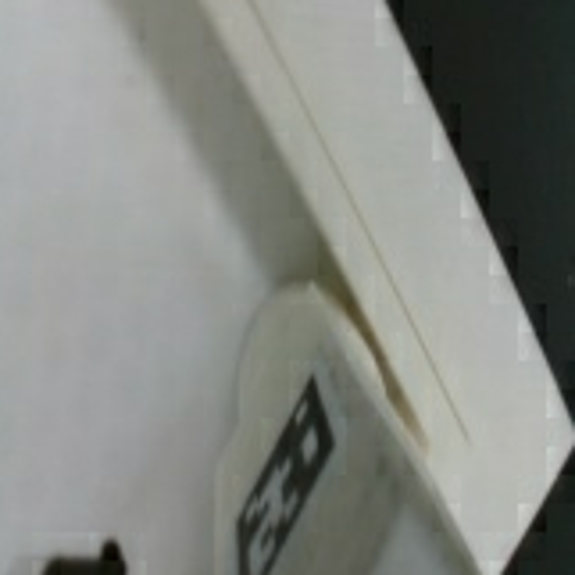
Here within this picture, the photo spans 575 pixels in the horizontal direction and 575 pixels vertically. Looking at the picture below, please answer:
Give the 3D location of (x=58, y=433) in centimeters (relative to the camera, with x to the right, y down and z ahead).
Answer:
(-5.6, 2.0, 14.3)

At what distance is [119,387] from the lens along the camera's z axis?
0.144 m

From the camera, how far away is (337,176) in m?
0.118

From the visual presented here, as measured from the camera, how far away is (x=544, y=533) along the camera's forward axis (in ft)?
0.542

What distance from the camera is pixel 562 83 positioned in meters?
0.151

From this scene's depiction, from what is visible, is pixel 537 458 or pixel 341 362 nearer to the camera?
pixel 341 362

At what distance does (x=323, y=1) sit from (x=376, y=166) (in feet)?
0.072

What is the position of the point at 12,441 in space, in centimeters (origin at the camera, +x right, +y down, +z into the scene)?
(-6.7, 2.1, 14.2)

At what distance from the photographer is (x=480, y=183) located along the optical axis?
0.496 ft

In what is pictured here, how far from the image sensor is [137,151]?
0.454ft

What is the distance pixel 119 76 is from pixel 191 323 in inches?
1.46

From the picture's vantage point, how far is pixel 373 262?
12.1cm

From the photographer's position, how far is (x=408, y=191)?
0.120 metres

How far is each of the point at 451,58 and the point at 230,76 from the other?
0.190ft

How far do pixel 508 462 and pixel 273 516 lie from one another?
0.068 meters

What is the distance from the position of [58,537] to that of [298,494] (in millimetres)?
87

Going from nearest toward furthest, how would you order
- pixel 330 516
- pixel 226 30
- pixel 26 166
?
pixel 330 516 → pixel 226 30 → pixel 26 166

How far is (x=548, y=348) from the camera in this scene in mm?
159

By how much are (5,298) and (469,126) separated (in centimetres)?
11.9

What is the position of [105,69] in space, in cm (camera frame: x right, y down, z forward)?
(-4.2, -2.9, 13.6)

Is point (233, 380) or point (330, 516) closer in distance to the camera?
point (330, 516)

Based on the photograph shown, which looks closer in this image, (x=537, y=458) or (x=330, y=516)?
(x=330, y=516)

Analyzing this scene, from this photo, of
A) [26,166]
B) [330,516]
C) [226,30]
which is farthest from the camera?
[26,166]
